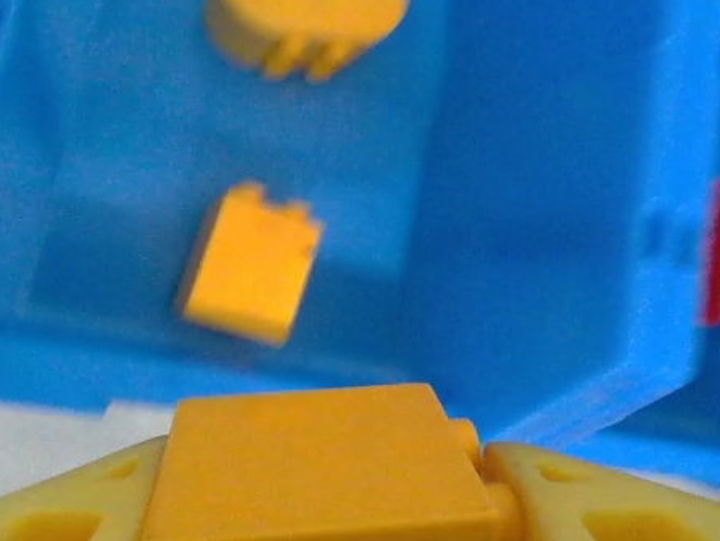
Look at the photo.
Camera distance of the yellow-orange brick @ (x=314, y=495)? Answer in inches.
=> 2.9 in
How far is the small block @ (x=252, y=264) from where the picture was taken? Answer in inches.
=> 7.3 in
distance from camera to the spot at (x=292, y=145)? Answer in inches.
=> 8.9 in
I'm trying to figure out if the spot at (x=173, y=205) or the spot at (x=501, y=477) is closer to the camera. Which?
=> the spot at (x=501, y=477)
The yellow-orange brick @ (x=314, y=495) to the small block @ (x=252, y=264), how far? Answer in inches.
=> 4.7 in
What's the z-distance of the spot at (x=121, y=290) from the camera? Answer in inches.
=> 7.9 in
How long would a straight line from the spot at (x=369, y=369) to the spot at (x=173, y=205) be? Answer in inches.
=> 3.6 in
